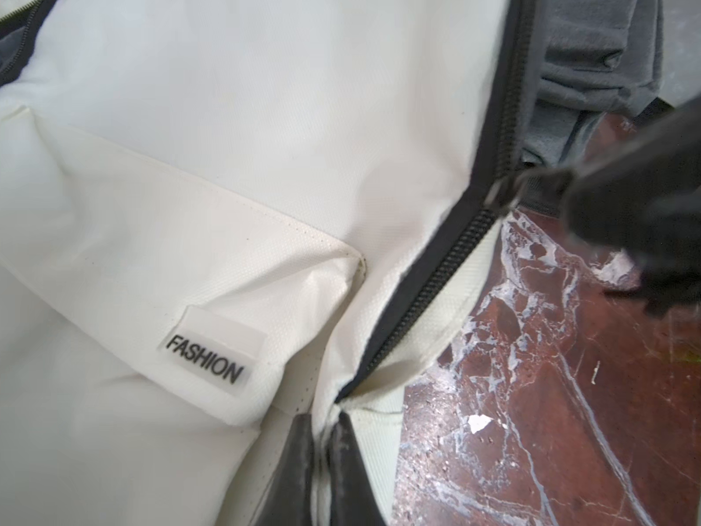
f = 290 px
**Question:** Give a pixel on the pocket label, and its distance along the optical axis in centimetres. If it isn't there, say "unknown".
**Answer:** (206, 361), 9.8 centimetres

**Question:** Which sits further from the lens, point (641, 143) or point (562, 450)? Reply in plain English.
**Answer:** My answer is point (562, 450).

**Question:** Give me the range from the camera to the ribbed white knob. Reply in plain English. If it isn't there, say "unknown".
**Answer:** unknown

